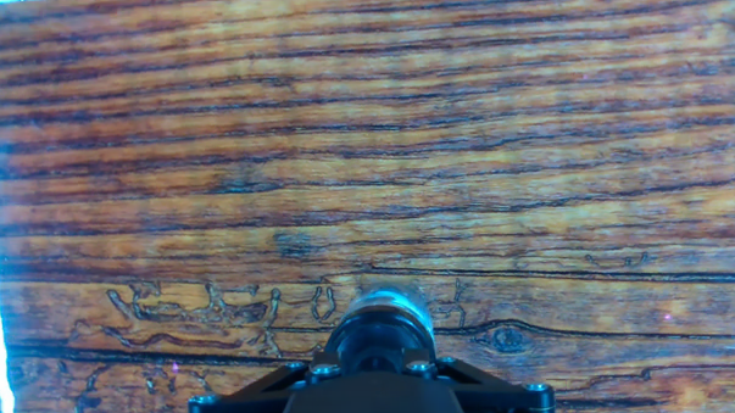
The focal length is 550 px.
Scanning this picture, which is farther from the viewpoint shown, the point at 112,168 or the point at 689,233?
the point at 112,168

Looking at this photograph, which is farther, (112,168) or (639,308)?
(112,168)

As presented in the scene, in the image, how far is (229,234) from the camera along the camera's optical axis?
0.424m

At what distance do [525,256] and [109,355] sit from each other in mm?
331

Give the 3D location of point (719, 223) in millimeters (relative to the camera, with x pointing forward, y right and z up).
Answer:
(392, 252, -12)

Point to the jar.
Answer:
[383,314]

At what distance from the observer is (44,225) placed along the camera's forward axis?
0.437m

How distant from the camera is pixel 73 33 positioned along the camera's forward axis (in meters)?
0.431

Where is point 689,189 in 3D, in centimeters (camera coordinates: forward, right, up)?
(39.3, 23.0, 1.2)

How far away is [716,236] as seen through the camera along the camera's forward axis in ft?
1.286

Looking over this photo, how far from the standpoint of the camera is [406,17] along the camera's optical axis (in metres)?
0.408

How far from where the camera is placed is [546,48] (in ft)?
1.311

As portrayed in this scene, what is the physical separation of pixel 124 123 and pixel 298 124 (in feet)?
0.441

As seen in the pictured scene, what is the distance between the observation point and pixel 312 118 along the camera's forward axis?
0.416 meters

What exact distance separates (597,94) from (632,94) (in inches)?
0.93

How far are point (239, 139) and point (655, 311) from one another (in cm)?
33.2

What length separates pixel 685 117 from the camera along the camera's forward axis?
1.287ft
